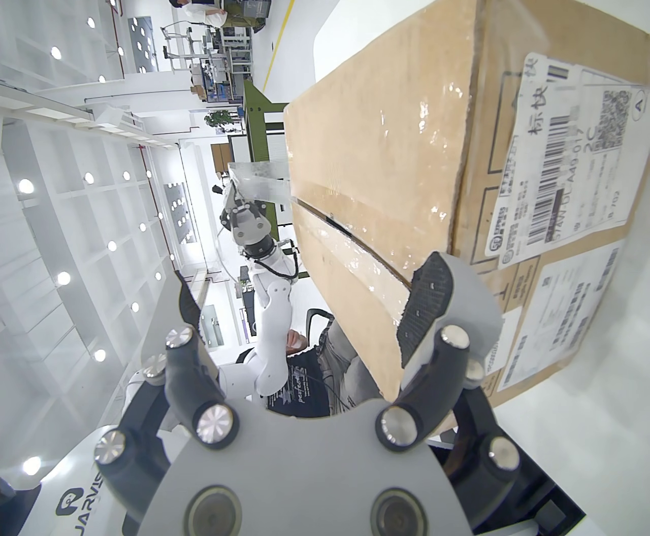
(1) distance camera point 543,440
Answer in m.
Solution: 0.22 m
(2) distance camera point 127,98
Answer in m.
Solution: 4.96 m
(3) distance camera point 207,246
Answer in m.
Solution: 6.75 m
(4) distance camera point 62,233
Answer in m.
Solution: 3.93 m
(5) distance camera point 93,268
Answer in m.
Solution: 4.46 m
